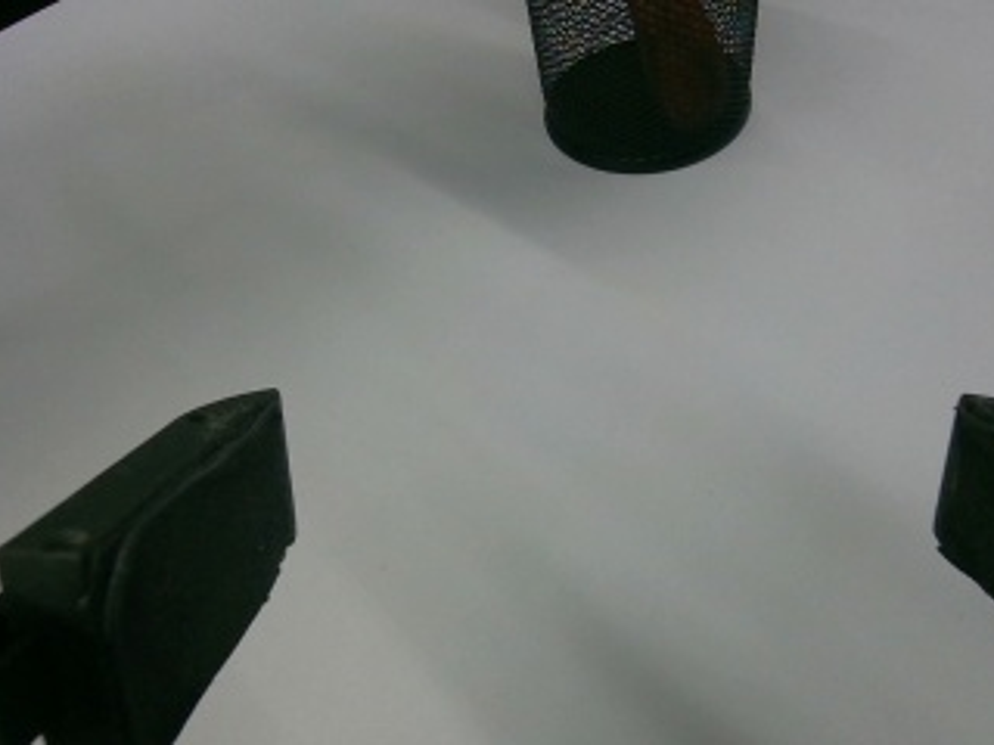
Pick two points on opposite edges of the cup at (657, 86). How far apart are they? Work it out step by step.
Real size: about 7.7 cm
Edges: (542, 86), (750, 86)
Size in pixels = 750 - 542 = 208 px
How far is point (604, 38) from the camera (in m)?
0.216
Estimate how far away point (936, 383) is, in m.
0.188
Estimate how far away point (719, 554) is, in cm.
17.0
